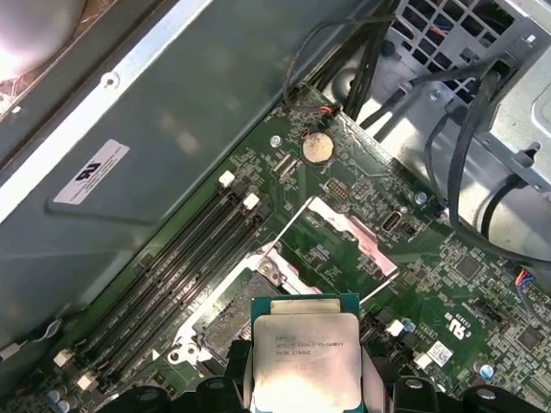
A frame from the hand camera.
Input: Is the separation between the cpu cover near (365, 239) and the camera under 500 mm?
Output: Yes.
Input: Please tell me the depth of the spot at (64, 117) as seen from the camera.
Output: Approx. 103 mm.
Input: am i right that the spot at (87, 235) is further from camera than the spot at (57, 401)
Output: No.
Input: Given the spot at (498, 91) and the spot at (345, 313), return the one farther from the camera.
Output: The spot at (498, 91).
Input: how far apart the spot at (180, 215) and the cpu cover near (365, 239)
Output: Approx. 121 mm.
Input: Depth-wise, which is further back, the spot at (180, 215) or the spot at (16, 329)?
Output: The spot at (180, 215).
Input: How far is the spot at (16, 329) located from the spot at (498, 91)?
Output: Approx. 268 mm.
